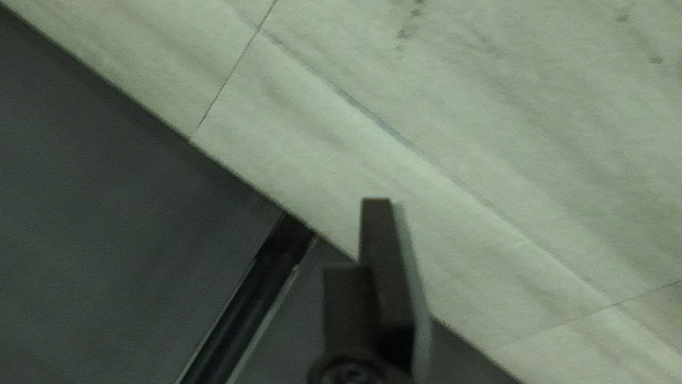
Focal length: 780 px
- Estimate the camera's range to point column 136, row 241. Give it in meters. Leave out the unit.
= 0.678
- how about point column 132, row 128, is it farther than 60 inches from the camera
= Nope
